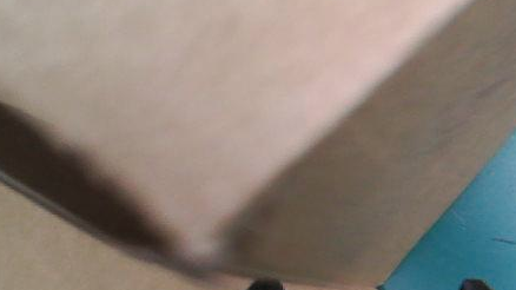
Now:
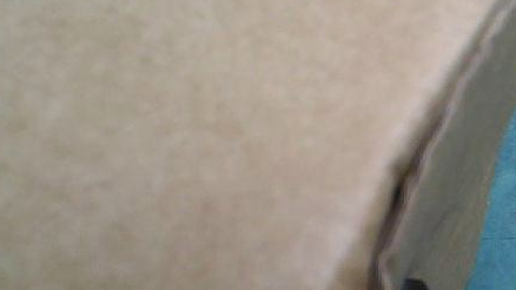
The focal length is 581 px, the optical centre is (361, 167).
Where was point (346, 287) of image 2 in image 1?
moved
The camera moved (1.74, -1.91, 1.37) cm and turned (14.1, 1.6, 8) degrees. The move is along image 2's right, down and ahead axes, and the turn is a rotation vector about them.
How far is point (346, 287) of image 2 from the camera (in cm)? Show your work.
Same point in image 1: it moved, so can't triangulate
Depth by eye ≈ 9.5 cm
